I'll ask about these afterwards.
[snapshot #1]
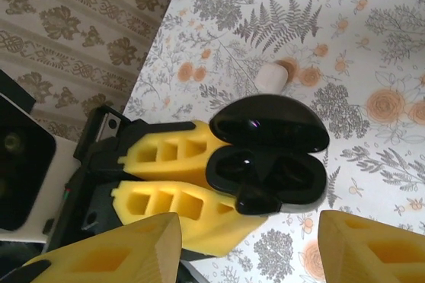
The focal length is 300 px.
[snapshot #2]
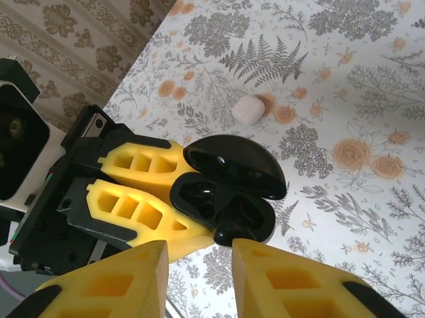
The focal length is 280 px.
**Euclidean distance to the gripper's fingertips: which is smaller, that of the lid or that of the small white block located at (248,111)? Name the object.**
the lid

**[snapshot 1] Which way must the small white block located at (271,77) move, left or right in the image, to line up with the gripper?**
left

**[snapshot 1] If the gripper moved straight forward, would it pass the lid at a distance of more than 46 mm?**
no

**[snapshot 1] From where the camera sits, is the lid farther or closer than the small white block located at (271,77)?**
closer

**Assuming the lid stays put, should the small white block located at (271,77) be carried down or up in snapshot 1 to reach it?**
down

